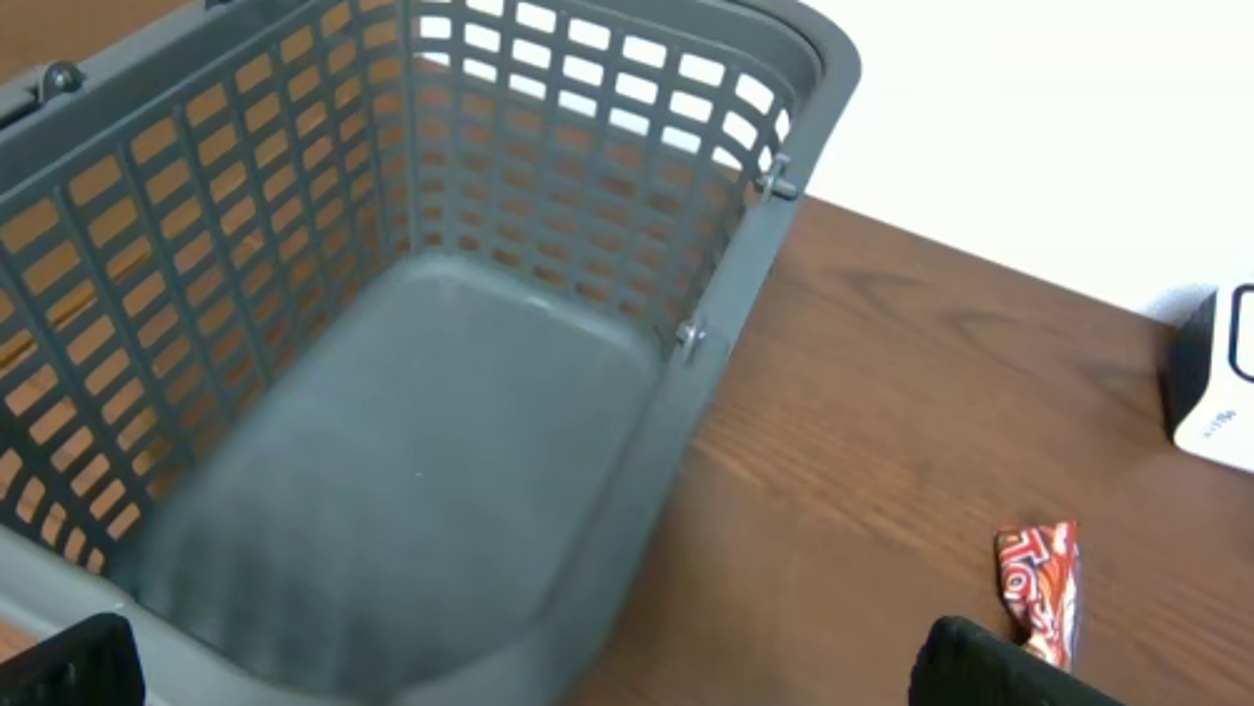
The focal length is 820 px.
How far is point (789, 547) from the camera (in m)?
0.526
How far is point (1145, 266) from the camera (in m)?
0.669
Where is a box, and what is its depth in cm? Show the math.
Location: (1247, 399)
Edges: (1241, 281), (1241, 469)
Span in the image = 469 - 281 = 188 px
Actual span ~ 13.8 cm
Distance = focal length * actual span / span in the image = 820 * 13.8 / 188 = 60.2 cm
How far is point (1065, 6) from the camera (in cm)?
58.2
